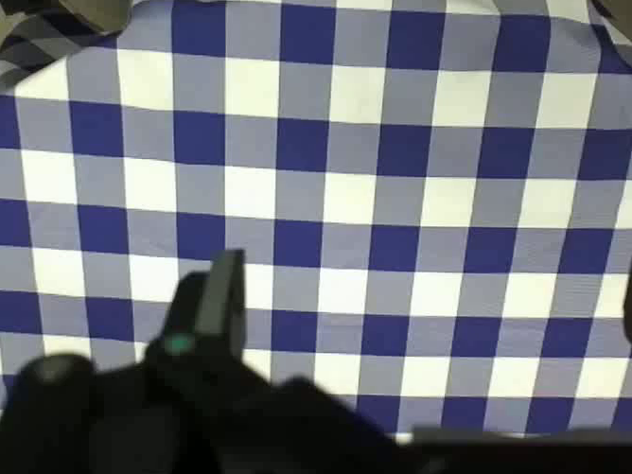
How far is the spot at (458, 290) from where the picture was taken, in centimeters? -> 61.1 cm
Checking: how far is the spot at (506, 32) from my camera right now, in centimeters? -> 51.8 cm
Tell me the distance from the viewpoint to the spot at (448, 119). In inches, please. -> 21.4 in
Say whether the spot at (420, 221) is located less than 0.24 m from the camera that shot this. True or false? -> False
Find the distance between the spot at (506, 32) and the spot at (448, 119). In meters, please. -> 0.077 m
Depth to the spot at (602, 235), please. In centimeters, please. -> 59.1 cm
